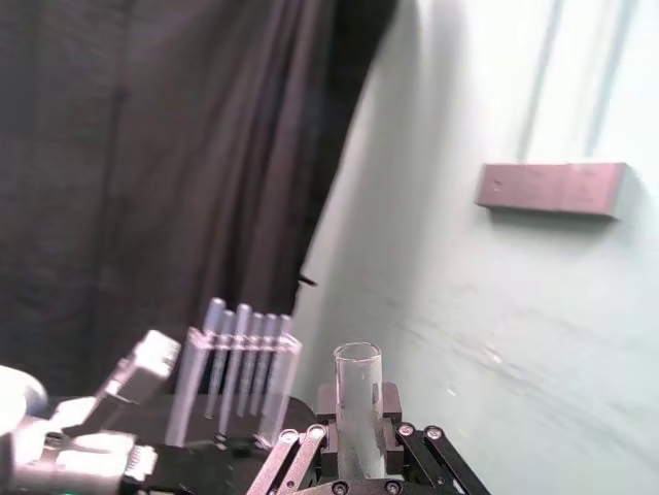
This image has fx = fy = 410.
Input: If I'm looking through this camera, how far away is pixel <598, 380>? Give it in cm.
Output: 65.8 centimetres
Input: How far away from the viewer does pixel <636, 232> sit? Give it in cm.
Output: 65.4 centimetres
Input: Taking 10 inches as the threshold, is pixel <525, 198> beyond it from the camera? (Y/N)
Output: Y
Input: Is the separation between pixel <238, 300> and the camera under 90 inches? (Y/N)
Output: Y
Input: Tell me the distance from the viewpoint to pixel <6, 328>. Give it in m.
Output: 1.067 metres
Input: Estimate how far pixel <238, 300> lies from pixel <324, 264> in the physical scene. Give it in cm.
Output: 46.8 centimetres
